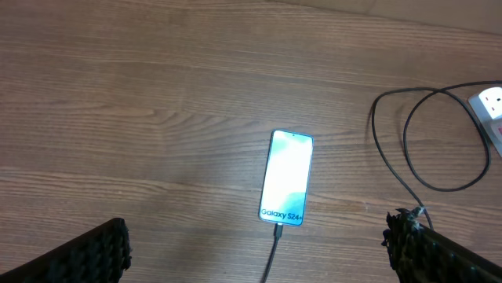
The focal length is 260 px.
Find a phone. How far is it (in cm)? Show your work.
Pixel: (283, 203)
Endpoints: (280, 222), (293, 133)
Size in the image = sqrt((293 - 280)^2 + (222 - 133)^2) = 90 px
Physical size: about 15.6 cm
Depth = focal length * physical size / size in the image = 260 * 15.6 / 90 = 45.1 cm
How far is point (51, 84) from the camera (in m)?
0.438
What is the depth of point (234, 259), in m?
0.416
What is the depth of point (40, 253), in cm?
38.8
